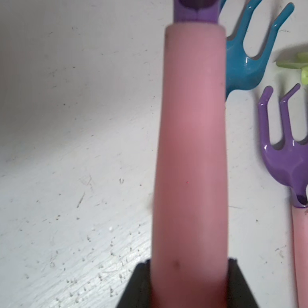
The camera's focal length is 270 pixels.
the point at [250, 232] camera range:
25.0cm
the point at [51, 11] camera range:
19.8cm
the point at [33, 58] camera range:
19.9cm
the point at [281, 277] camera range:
26.2cm
